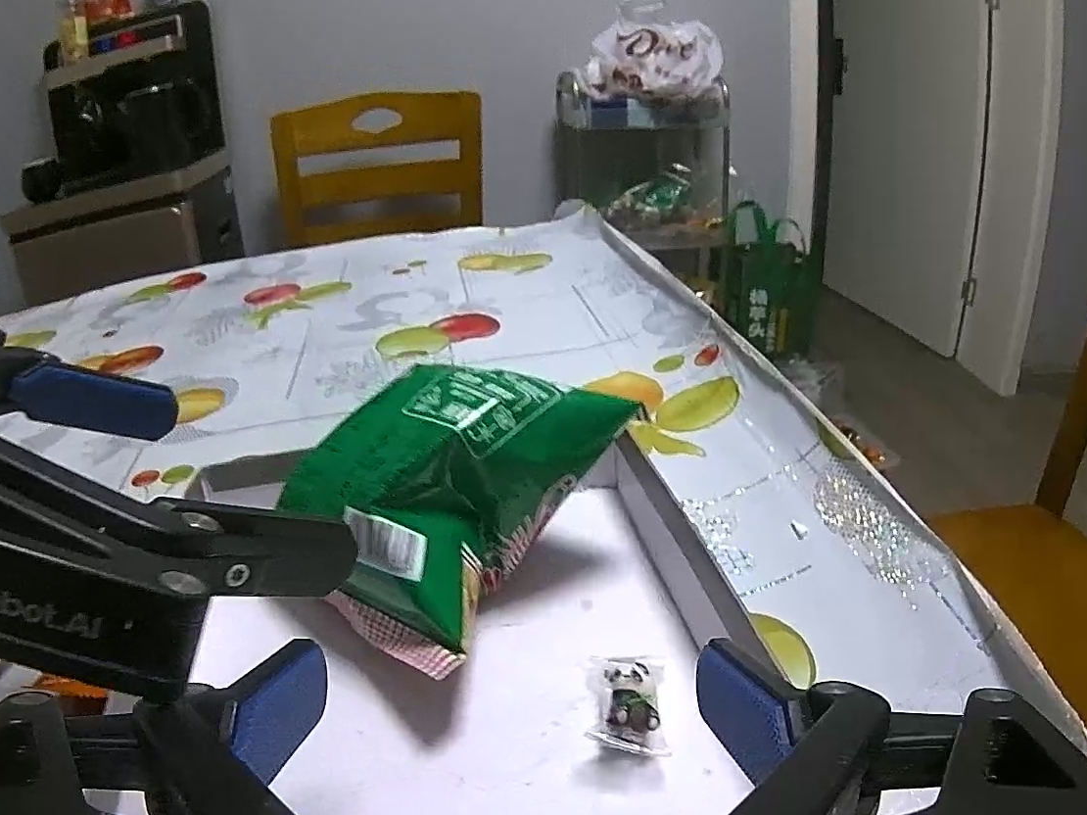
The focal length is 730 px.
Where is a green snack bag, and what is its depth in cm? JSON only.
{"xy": [447, 473], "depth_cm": 23.6}
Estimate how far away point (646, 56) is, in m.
1.214
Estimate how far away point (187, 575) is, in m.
0.104
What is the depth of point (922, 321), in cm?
232.7
